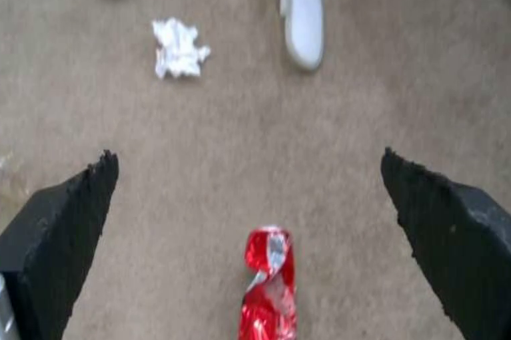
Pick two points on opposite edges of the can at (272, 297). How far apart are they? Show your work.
Real size ≈ 5.8 cm
Edges: (244, 295), (295, 299)
Apparent size = sqrt((295 - 244)^2 + (299 - 295)^2) = 51 px
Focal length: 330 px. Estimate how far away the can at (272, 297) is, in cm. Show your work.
Distance from the camera = focal length * real size / apparent size = 330 * 5.8 / 51 = 37.5 cm
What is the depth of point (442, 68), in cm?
59.0
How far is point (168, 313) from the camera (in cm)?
39.9
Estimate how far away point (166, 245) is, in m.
0.44
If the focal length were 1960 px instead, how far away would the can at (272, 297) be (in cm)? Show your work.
Distance from the camera = focal length * real size / apparent size = 1960 * 5.8 / 51 = 222.9 cm
